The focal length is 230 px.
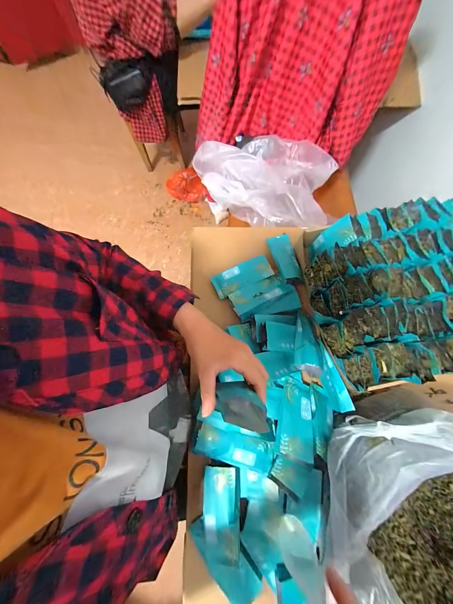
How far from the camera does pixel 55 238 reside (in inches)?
10.29

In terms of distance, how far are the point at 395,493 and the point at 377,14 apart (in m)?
0.919

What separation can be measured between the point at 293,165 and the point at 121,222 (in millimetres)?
991

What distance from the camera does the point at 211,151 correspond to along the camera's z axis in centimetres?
60.8

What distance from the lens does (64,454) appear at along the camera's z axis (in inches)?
6.82

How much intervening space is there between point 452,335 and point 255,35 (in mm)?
801

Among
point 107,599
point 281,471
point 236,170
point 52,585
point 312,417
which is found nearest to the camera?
point 52,585

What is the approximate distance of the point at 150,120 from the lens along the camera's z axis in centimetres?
99.9

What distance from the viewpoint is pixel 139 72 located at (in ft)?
2.821

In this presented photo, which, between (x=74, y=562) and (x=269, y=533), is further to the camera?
(x=269, y=533)

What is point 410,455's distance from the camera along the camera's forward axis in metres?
0.336

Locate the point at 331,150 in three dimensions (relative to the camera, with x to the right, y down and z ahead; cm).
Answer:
(33.4, -48.5, 74.2)

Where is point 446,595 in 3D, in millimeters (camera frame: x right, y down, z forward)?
(275, 368, 291)

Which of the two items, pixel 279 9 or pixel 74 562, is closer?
pixel 74 562

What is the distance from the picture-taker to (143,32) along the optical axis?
0.730 meters

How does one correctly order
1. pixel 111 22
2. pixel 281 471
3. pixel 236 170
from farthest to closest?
pixel 111 22, pixel 236 170, pixel 281 471

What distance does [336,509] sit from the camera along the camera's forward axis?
0.299 metres

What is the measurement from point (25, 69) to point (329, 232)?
7.390ft

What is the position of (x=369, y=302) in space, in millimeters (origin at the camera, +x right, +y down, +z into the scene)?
(241, 1, 393)

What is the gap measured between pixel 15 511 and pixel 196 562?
45.3 cm

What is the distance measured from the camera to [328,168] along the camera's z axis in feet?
2.166

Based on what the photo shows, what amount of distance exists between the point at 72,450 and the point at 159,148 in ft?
5.427
